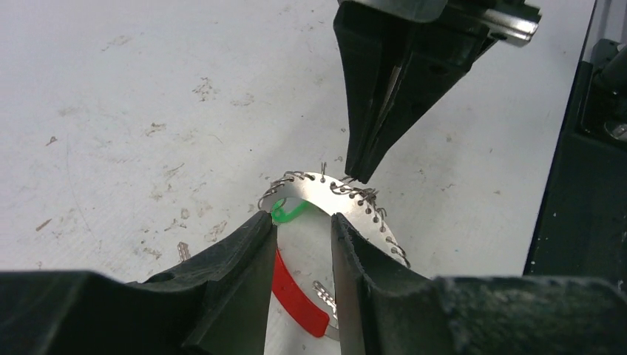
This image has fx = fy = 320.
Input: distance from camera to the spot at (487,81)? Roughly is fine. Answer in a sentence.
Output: The picture puts the spot at (487,81) at a depth of 379mm.
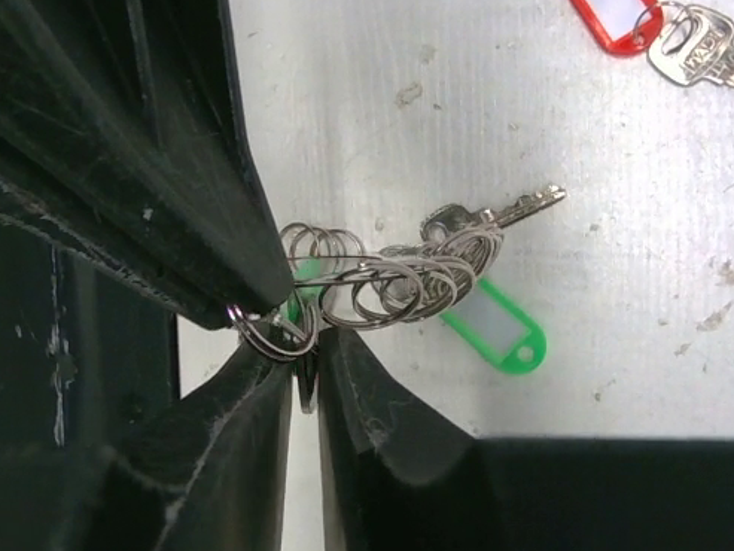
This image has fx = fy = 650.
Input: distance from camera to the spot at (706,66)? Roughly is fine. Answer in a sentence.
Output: The picture puts the spot at (706,66) at a depth of 222mm.
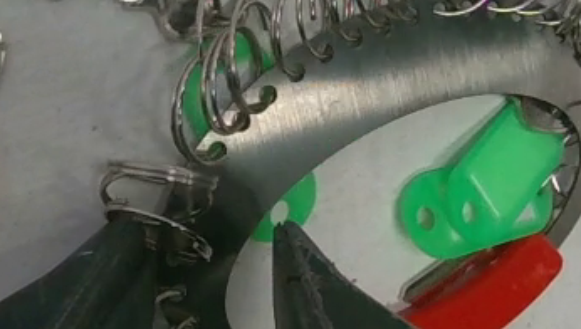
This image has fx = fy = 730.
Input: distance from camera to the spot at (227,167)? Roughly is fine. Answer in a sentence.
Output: The picture puts the spot at (227,167) at a depth of 155mm.
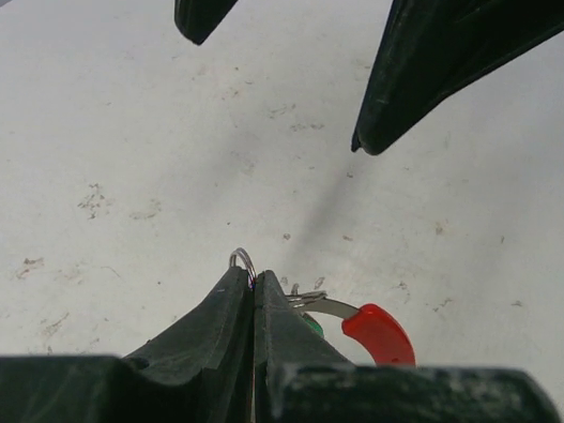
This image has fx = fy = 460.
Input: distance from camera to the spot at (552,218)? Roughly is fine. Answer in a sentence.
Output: The picture puts the spot at (552,218) at a depth of 335mm.
